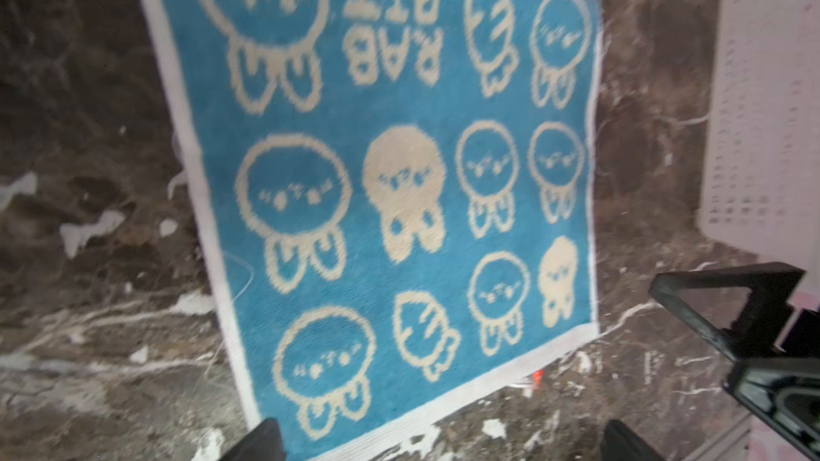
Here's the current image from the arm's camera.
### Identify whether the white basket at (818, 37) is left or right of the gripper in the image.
right

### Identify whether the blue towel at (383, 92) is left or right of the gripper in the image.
left

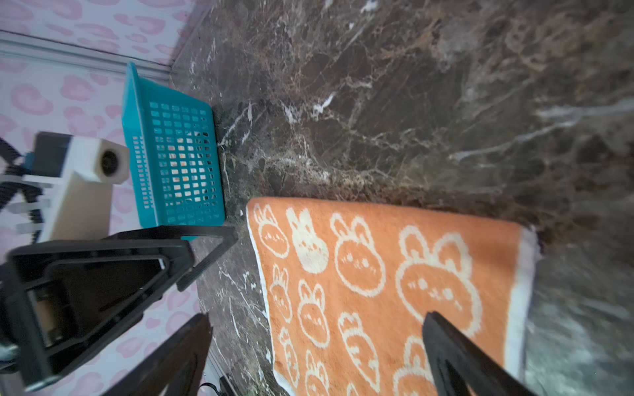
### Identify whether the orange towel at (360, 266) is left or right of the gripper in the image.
right

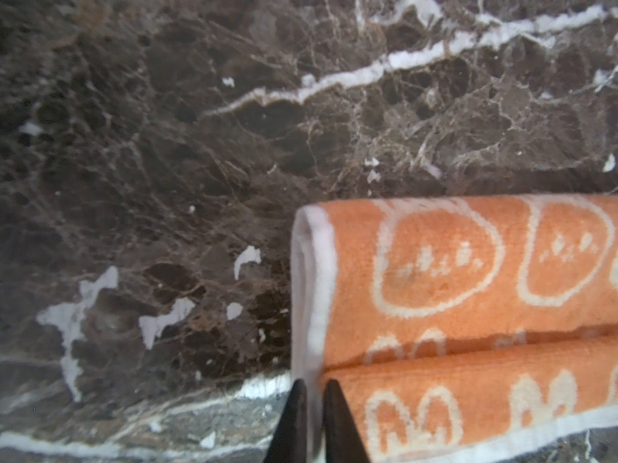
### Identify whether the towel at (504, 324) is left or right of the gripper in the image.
right

